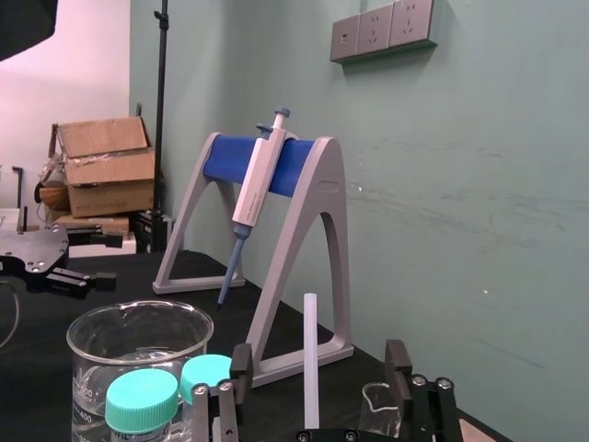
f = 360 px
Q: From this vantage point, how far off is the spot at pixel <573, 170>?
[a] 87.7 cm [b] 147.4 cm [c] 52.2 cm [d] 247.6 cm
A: c
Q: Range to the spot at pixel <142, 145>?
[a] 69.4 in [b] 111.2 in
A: a
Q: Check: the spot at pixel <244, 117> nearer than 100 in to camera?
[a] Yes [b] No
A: a
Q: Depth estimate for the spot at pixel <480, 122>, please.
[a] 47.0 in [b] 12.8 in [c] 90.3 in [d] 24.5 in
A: d
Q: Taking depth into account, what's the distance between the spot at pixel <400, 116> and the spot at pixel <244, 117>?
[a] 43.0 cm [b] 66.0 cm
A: b
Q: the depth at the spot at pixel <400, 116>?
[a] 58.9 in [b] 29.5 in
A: b
